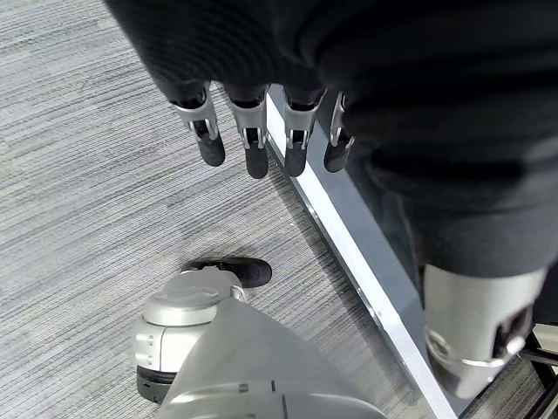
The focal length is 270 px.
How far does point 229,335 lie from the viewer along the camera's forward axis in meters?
0.187

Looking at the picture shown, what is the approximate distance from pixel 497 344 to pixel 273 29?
9.7cm

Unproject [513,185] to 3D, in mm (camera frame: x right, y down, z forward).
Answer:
(42, -7, 50)

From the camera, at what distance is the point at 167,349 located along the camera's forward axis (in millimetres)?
229

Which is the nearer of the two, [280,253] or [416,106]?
[416,106]

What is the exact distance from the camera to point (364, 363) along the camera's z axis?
2.064 ft

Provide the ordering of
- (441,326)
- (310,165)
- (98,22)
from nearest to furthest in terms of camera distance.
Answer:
(441,326) < (310,165) < (98,22)

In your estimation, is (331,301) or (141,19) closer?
(141,19)

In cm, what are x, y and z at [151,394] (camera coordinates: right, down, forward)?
(-11.6, 14.6, 23.7)

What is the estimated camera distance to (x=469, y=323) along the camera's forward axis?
0.073 metres

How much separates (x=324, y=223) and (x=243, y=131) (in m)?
0.355

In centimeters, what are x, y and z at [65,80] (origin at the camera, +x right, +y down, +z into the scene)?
(-43.3, -28.6, 53.9)

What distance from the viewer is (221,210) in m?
0.586

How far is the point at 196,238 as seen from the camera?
569mm

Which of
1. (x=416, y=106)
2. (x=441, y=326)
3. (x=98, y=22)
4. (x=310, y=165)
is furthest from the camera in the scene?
(x=98, y=22)

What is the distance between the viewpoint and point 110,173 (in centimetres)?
54.3

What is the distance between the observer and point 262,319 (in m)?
0.208

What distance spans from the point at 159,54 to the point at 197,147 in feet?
1.817

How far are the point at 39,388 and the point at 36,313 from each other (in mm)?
134

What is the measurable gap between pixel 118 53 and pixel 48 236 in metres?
0.394

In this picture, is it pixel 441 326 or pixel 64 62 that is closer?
pixel 441 326

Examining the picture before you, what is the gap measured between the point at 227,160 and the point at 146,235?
0.752 ft

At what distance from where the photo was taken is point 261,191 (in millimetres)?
610
